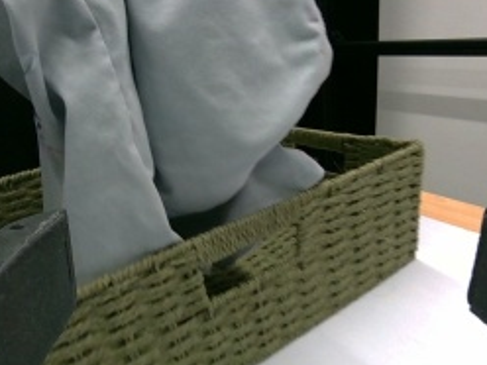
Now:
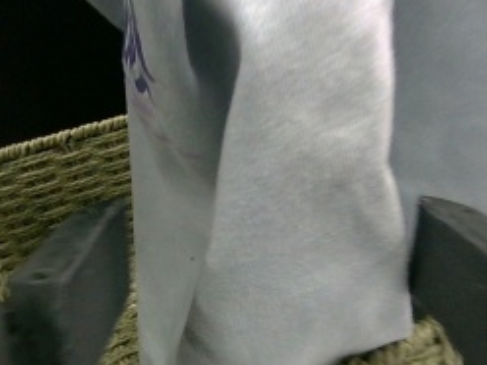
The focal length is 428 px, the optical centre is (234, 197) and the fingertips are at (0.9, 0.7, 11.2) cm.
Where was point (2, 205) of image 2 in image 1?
out of view
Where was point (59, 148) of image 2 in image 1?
[1, 189]
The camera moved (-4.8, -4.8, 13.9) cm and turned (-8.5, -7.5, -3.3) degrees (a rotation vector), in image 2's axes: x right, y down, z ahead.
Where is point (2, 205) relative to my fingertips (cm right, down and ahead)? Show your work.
In image 1: out of view, so can't triangulate
Depth ≈ 28.9 cm
Right of the camera = (x - centre x) × depth / focal length = (2 - 234) × 28.9 / 428 = -15.7 cm
Down from the camera = (y - centre y) × depth / focal length = (205 - 197) × 28.9 / 428 = 0.5 cm
From the fingertips = (right, down, depth) - fingertips = (-15.7, 0.5, 28.9) - (0.9, 0.7, 11.2) = (-16.6, -0.2, 17.7) cm
Would closing now pinch that exact spot? no
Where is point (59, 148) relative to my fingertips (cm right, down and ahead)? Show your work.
In image 1: (1, 189)
Lens distortion: small
With the camera's turn undone = (1, 189) rotated by (8.5, 7.5, 3.3) degrees = (69, 116)
Parallax in y = 116 - 148 = -32 px
Pixels from centre = 116 - 197 = -81 px
Depth = (focal length × move down - pixels from centre × move ahead) / parallax = (428 × (-4.8) - (-81) × 13.9) / (-32) = (-2054.4 - (-1125.9)) / (-32) = -928.5 / (-32) = 29.0 cm
Right of the camera = (x - centre x) × depth / focal length = (59 - 234) × 29.0 / 428 = -11.9 cm
Down from the camera = (y - centre y) × depth / focal length = (148 - 197) × 29.0 / 428 = -3.3 cm
From the fingertips = (right, down, depth) - fingertips = (-11.9, -3.3, 29.0) - (0.9, 0.7, 11.2) = (-12.8, -4.0, 17.8) cm
Would closing now pinch that exact spot? no
